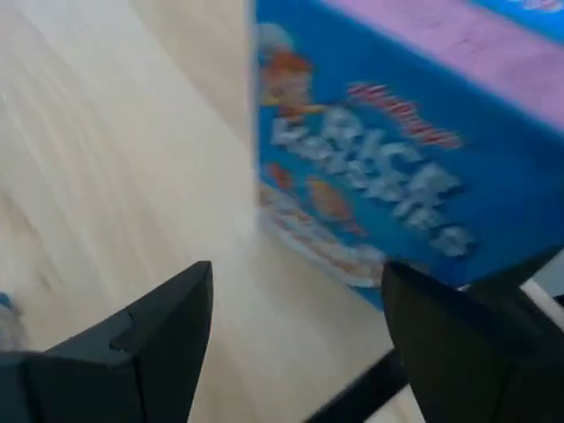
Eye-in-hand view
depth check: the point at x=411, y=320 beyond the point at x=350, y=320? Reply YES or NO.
NO.

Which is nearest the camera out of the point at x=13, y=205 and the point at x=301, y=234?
The point at x=301, y=234.

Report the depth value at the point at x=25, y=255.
0.301 m.

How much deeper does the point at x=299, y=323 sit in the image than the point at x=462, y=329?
0.085 m.

